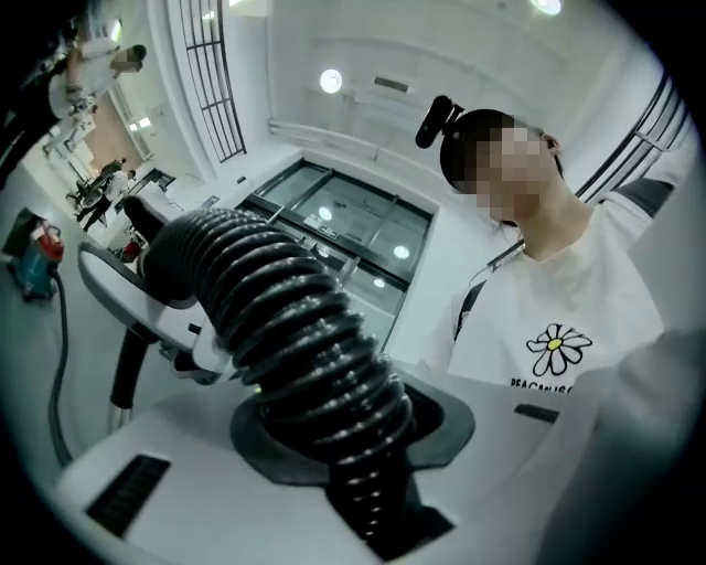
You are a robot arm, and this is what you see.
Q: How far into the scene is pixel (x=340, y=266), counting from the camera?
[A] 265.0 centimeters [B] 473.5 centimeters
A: [A] 265.0 centimeters
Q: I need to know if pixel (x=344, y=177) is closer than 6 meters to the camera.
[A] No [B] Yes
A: [B] Yes
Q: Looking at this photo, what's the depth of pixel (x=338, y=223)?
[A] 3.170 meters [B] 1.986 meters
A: [A] 3.170 meters
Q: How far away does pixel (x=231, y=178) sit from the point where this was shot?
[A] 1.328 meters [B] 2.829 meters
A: [B] 2.829 meters
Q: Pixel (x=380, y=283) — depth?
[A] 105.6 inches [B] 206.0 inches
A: [A] 105.6 inches
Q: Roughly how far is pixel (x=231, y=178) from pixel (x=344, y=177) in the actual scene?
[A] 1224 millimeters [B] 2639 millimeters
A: [B] 2639 millimeters
